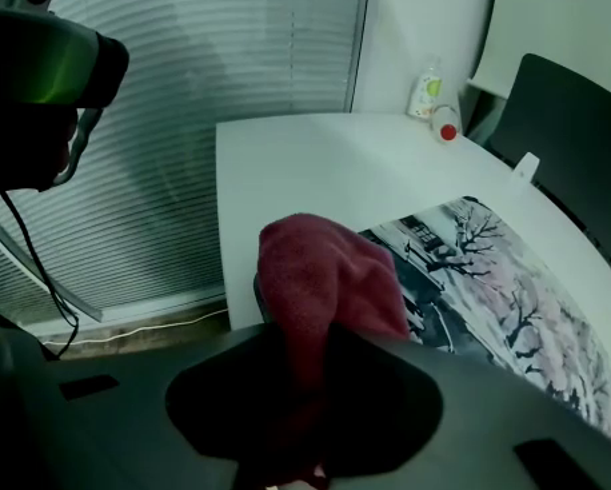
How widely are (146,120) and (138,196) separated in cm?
20.5

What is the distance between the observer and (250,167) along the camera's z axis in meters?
0.24

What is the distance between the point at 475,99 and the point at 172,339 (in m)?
1.64

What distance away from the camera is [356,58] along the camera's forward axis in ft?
1.15

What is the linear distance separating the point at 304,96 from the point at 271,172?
1.049 ft

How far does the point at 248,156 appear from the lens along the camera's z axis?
25.8 centimetres

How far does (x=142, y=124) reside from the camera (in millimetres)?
319

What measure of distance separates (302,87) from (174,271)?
73.4 centimetres

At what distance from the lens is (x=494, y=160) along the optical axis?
0.33 metres

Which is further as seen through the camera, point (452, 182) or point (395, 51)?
point (395, 51)

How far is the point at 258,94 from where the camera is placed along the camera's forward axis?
371mm

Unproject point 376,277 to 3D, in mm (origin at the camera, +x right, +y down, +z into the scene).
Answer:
(43, 20, 118)

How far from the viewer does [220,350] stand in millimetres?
68

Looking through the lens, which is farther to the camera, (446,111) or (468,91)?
(468,91)

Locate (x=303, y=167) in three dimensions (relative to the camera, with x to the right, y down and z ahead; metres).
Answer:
(-0.003, -0.098, 0.244)

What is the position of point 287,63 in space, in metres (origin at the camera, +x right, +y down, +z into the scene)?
(-0.041, -0.393, 0.337)

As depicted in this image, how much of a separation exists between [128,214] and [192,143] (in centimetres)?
28.0

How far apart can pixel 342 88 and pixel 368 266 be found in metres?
0.50

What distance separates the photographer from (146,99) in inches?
11.25

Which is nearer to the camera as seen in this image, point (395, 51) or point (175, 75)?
point (175, 75)

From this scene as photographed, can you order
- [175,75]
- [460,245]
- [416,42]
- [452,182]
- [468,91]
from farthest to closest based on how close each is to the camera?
[468,91] > [416,42] > [175,75] > [452,182] > [460,245]

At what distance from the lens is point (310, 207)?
0.20 m

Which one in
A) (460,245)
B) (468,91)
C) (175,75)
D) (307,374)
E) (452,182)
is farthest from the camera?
(468,91)
